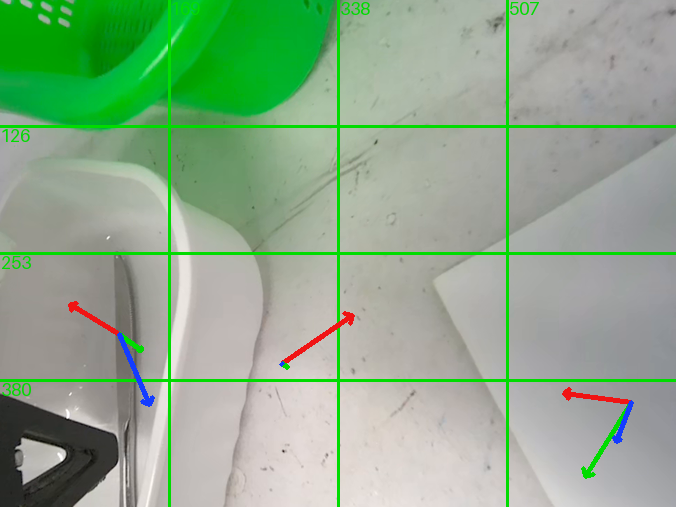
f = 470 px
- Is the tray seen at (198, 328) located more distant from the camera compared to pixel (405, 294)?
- No
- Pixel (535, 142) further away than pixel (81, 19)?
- No
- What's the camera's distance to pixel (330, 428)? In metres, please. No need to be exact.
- 0.19 m
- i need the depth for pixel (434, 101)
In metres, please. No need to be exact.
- 0.20 m
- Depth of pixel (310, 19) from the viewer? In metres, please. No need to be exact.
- 0.20 m
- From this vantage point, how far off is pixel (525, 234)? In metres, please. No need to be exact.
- 0.17 m
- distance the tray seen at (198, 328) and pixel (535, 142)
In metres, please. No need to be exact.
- 0.13 m
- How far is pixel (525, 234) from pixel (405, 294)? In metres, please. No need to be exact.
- 0.04 m
